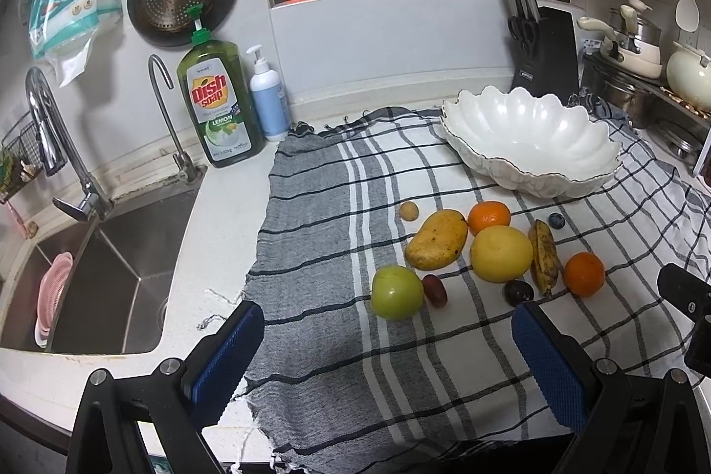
- For which would a laser rangefinder at the camera measure a longer light flight time: the green apple or the knife block located at (x=545, y=52)?
- The knife block
- Is this statement false or true: the pump bottle located at (x=268, y=101) is not to the right of the mango?
- True
- If a cord tied at the lens exactly reached the pump bottle located at (x=268, y=101), would it be too short for the spotted banana?
- No
- Suppose the picture is reflected across a vertical line. Would the pump bottle located at (x=268, y=101) then sit to the left or right of the mango?
- Right
- If a curtain were drawn across the photo starting from the left edge, would the knife block located at (x=545, y=52) be hidden before the centre is?
- No
- In a y-up frame laid over the photo, is the y component of the offset vector from the mango toward the knife block located at (x=545, y=52) positive or negative?
- Positive
